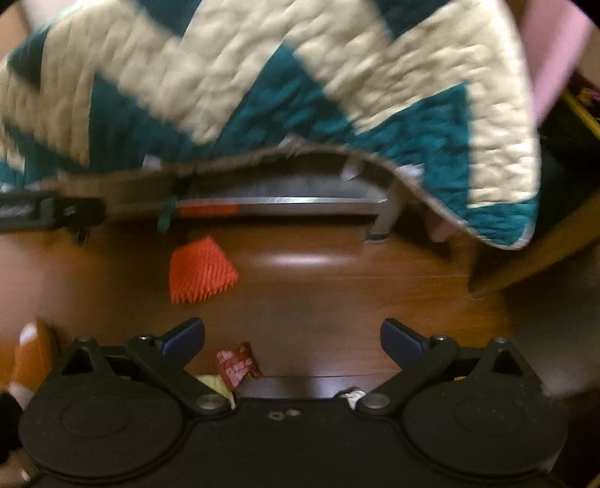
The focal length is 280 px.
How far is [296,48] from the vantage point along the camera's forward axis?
153 millimetres

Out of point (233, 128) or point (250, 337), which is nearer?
point (233, 128)

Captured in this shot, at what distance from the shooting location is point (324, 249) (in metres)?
0.433

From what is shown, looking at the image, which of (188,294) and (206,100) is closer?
(206,100)

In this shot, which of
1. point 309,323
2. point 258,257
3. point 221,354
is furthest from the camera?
point 258,257

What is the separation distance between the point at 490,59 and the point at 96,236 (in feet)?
2.085

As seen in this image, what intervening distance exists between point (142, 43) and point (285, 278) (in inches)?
13.76

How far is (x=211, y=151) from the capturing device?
24.4 cm

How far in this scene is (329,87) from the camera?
0.188 m

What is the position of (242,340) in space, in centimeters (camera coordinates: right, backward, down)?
(-7.4, -37.7, 11.8)

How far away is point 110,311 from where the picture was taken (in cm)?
39.3

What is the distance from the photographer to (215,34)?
0.449 ft

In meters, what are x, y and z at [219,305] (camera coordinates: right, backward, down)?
(-0.112, -0.398, 0.072)

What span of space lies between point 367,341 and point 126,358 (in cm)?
35.0

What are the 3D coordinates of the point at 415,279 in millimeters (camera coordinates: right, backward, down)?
(190, -411, 37)

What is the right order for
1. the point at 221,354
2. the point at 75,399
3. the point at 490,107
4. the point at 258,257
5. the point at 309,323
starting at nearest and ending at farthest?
the point at 75,399 → the point at 490,107 → the point at 221,354 → the point at 309,323 → the point at 258,257

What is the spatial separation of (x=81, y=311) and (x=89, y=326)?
0.038 metres

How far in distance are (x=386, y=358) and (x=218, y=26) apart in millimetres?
416

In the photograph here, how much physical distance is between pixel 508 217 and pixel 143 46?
1.174ft

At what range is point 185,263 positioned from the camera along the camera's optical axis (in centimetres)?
40.2

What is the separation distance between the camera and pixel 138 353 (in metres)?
0.074

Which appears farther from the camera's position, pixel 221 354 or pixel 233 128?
pixel 221 354

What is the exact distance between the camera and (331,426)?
5.0cm
